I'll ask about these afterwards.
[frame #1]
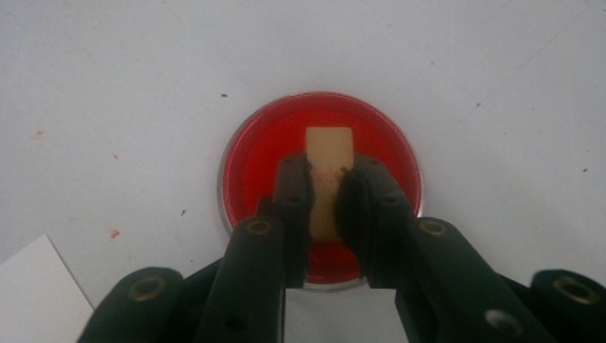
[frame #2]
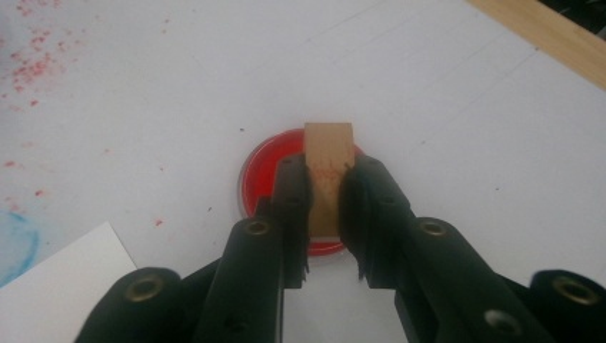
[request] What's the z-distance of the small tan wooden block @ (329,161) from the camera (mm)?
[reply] Roughly 104 mm.
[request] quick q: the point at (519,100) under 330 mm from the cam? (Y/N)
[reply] Y.
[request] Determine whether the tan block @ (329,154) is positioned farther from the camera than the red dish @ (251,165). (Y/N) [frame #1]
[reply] N.
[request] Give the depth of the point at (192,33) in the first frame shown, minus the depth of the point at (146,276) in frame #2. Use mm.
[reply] 93 mm.
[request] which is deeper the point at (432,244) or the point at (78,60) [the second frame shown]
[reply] The point at (78,60).
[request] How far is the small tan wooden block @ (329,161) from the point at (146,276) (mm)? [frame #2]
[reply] Roughly 63 mm.
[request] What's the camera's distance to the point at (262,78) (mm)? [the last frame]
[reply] Roughly 223 mm.
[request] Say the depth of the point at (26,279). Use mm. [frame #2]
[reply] Roughly 155 mm.
